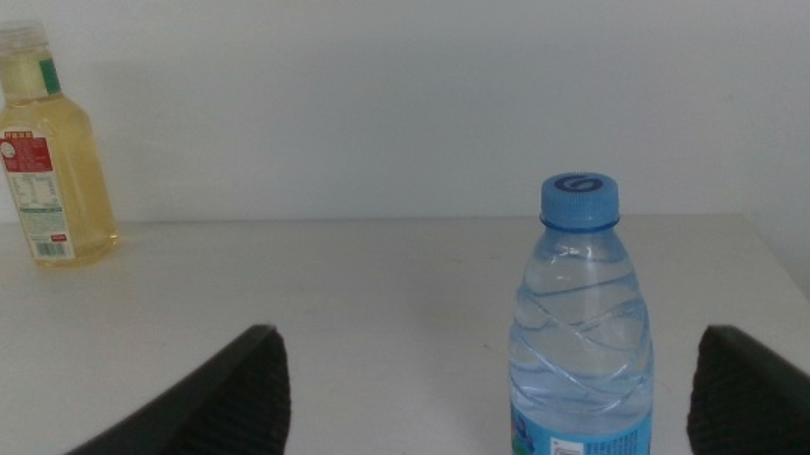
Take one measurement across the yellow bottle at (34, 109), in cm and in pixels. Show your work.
True span: about 20.7 cm
Edges: (8, 24), (83, 264)
Span in the image = sqrt((83 - 8)^2 + (264 - 24)^2) = 251 px
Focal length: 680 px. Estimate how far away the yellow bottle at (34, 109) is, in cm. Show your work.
Distance = focal length * true span / span in the image = 680 * 20.7 / 251 = 56.1 cm
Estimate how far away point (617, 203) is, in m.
0.274
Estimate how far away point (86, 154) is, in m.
0.592
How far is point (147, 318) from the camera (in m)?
0.524
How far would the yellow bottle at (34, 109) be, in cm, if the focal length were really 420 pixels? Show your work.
Distance = focal length * true span / span in the image = 420 * 20.7 / 251 = 34.6 cm
